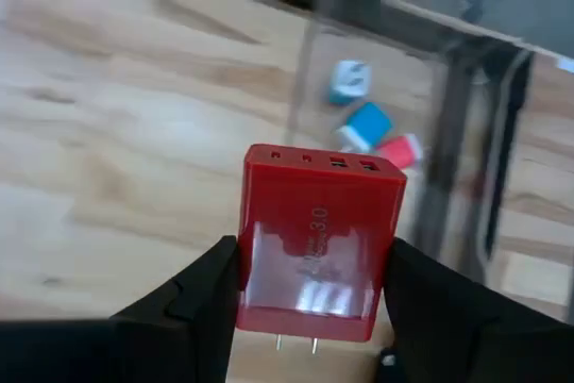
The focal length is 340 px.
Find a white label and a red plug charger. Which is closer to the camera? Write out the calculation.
White label: at (572, 65), depth ≈ 37.5 cm
Red plug charger: at (322, 196), depth ≈ 9.0 cm
Depths: 9.0 < 37.5
Closer: red plug charger
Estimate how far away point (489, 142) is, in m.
0.36
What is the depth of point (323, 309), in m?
0.10
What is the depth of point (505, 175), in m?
0.36
